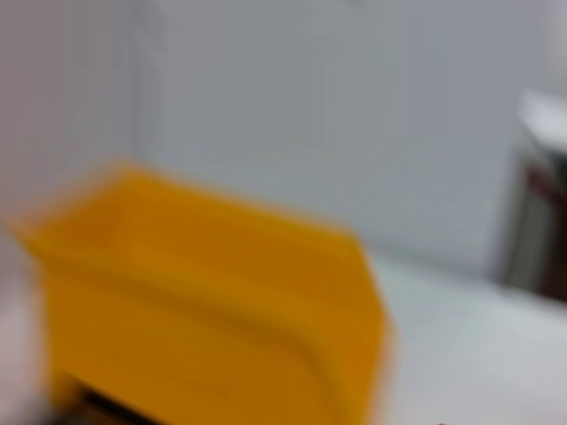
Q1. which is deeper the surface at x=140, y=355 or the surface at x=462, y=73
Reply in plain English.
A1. The surface at x=462, y=73, I'd say.

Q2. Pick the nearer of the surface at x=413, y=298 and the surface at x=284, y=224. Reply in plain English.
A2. The surface at x=284, y=224 is nearer.

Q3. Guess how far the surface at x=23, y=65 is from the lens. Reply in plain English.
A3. Approximately 0.538 m.

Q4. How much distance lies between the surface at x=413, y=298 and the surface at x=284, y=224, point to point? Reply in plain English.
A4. ~0.246 m

